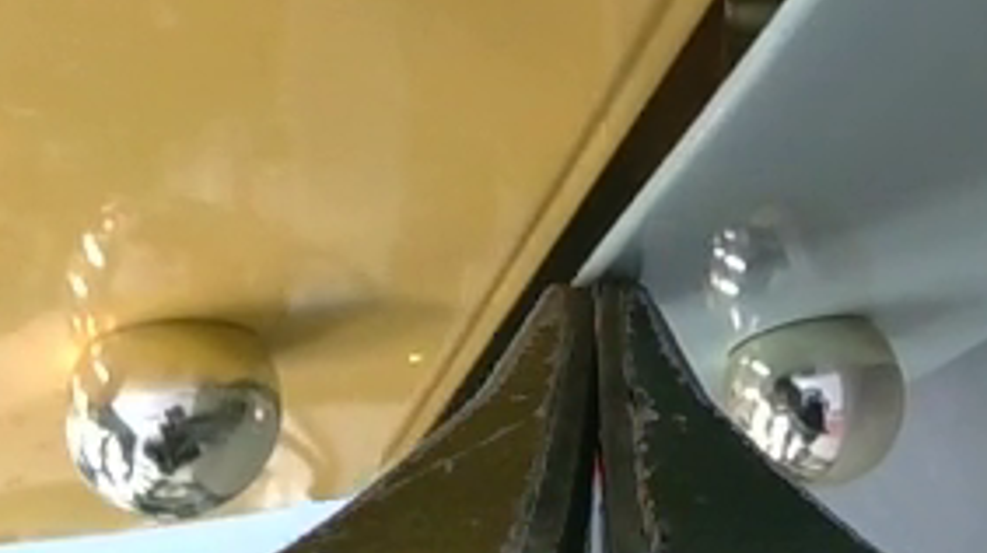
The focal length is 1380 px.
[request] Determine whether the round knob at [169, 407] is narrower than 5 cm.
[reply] Yes
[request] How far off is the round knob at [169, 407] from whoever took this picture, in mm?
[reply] About 143 mm
